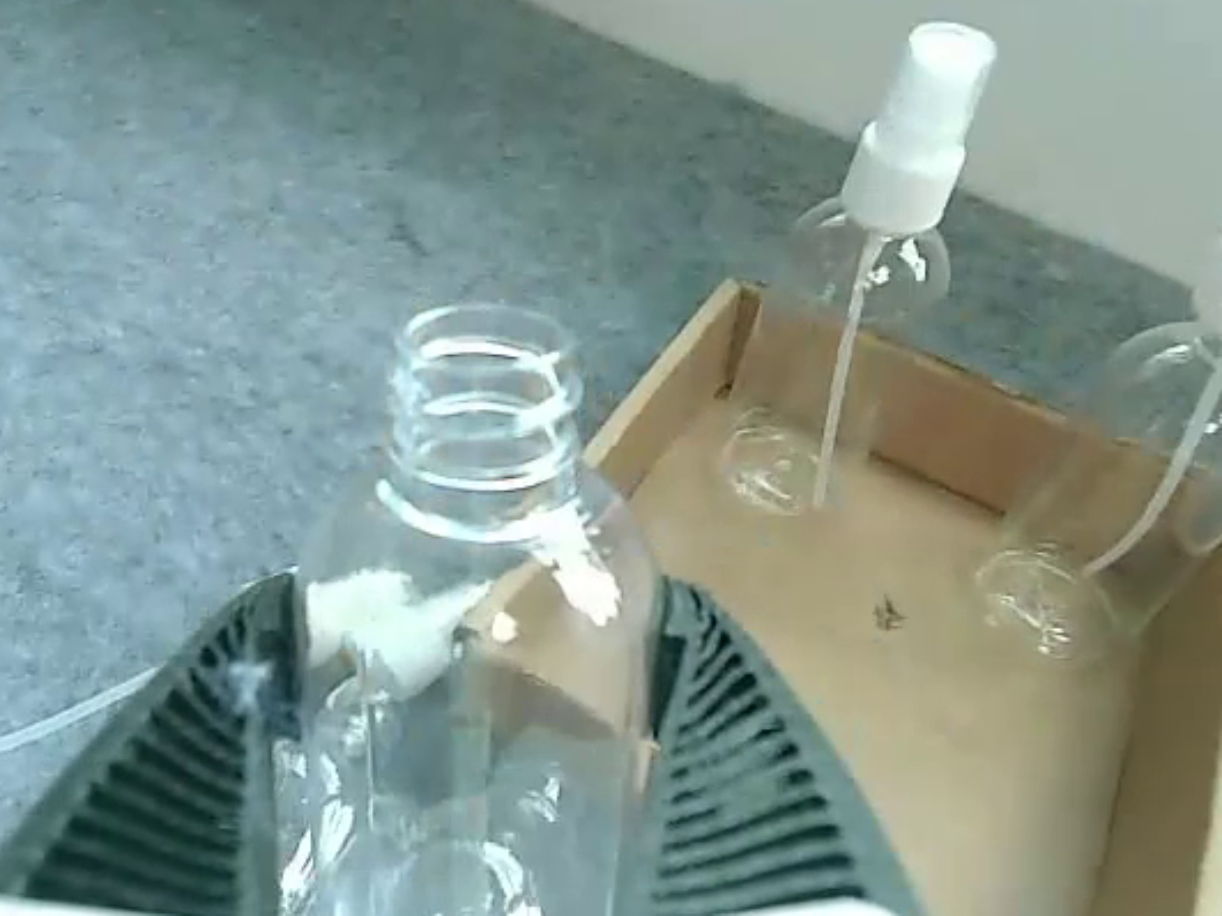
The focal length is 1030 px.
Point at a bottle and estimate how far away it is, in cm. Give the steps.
Position in the image: (866, 261)
Endpoints: (791, 230), (933, 301)
Apparent span = sqrt((933 - 791)**2 + (301 - 230)**2) = 159 px
Actual span ~ 3.8 cm
Depth = focal length * actual span / apparent span = 1030 * 3.8 / 159 = 24.6 cm
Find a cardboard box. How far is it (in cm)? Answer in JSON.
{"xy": [1045, 795], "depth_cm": 25.0}
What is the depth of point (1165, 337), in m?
0.229
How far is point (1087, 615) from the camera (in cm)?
27.4
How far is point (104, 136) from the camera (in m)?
0.410
